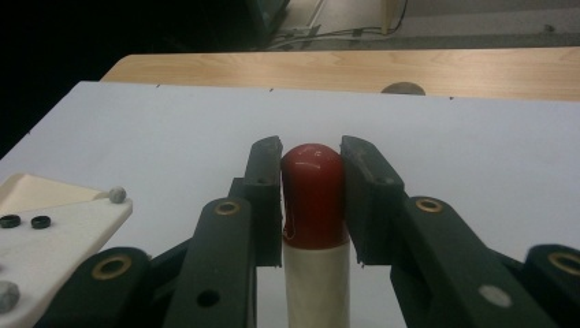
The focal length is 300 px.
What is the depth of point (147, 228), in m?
0.299
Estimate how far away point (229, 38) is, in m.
1.573
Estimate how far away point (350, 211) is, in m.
0.090
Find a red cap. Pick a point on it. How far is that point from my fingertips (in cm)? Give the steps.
Where the fingertips would meet: at (313, 181), depth ≈ 11.2 cm
Red cap: at (312, 174), depth ≈ 9.1 cm
Ahead = object depth − fingertip depth = 9.1 − 11.2 = -2.1 cm
Right of the fingertips ≈ -0.2 cm
Down from the fingertips ≈ -0.3 cm
Distance = √(ahead² + right² + down²) = √((-2.1)² + (-0.2)² + (-0.3)²) = 2.1 cm
